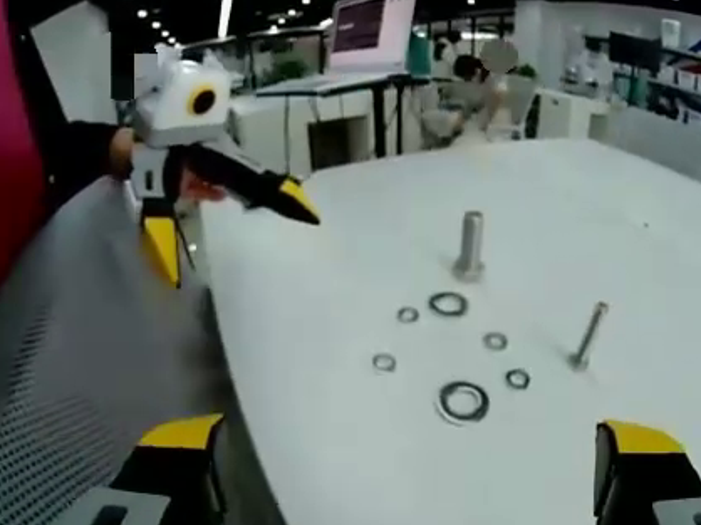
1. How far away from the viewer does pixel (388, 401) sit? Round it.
23 cm.
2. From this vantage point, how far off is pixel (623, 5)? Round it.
273 cm.
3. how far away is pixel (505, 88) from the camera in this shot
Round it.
199 cm.
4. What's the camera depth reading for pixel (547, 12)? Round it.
362 cm.
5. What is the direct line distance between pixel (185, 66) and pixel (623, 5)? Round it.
554 cm.
